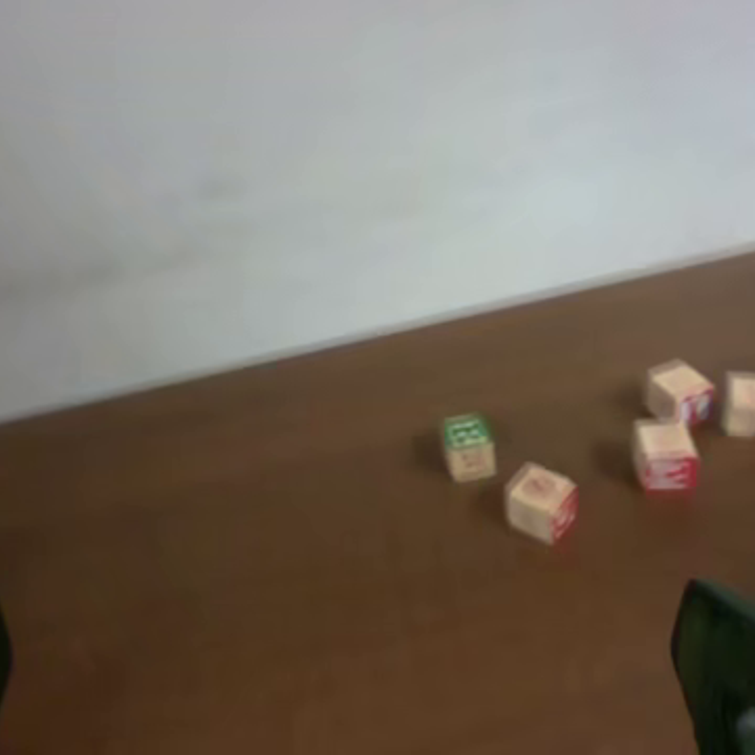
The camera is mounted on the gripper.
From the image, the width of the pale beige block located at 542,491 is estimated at 4.4cm.
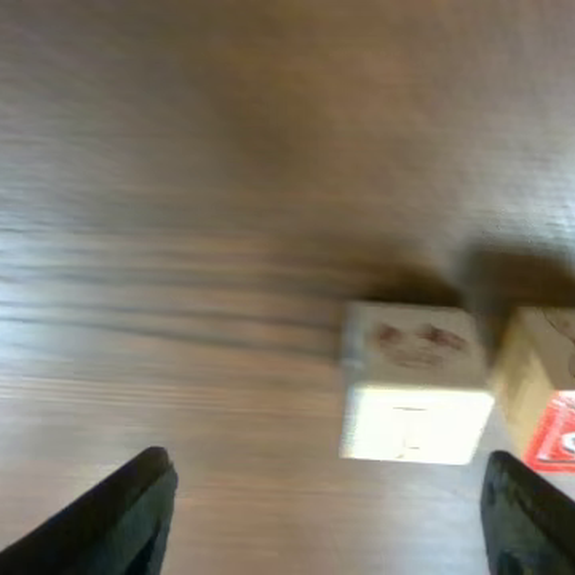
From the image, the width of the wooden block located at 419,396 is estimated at 3.3cm.
